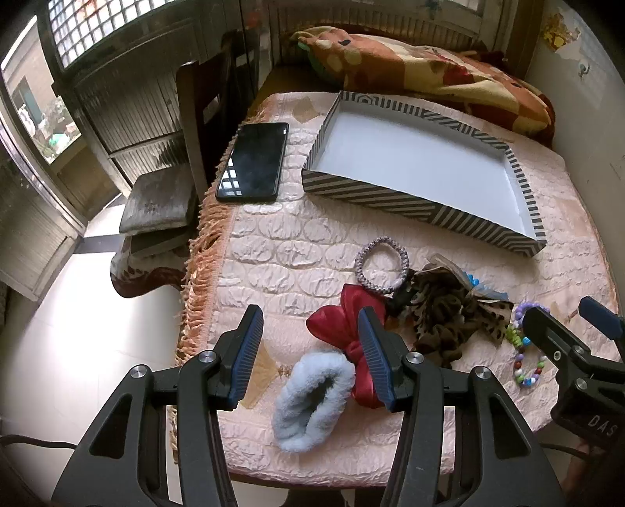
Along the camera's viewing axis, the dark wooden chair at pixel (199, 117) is 33.5 centimetres out.
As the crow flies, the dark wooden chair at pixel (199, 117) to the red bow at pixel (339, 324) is 39.2 centimetres.
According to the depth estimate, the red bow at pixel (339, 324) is 17.5 centimetres from the camera.
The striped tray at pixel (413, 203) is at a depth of 22.6 centimetres.
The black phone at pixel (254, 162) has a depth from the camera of 28.5 centimetres.
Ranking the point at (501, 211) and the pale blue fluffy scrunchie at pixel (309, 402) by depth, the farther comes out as the point at (501, 211).
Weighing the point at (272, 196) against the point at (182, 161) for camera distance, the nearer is the point at (272, 196).
